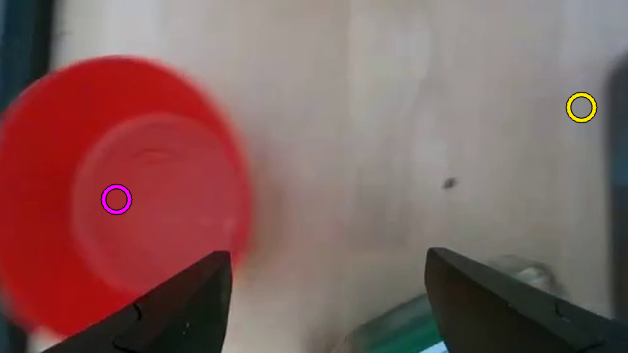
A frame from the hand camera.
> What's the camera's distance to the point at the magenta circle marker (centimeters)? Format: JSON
{"value_cm": 20.2}
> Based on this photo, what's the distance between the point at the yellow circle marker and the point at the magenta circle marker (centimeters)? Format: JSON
{"value_cm": 22.0}
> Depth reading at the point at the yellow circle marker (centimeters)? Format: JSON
{"value_cm": 18.5}
